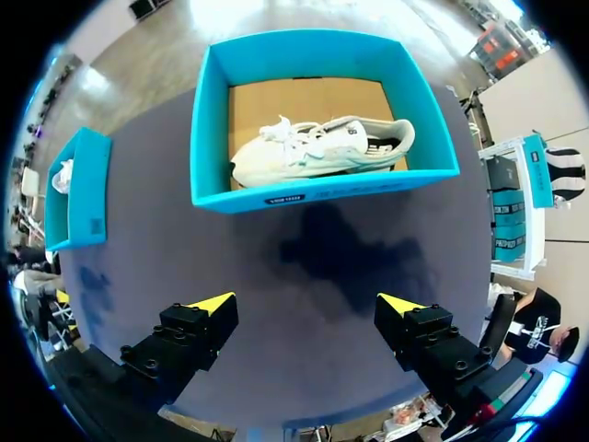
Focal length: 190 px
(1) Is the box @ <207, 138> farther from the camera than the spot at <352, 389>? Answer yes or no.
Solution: no
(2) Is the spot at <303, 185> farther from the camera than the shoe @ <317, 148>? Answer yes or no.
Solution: no
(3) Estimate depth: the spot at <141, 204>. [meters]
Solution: 0.318 metres
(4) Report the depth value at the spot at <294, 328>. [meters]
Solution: 0.341 metres
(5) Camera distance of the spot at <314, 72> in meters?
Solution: 0.321 metres
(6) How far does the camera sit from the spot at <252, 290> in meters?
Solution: 0.336 metres
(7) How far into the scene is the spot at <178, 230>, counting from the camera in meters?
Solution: 0.326 metres
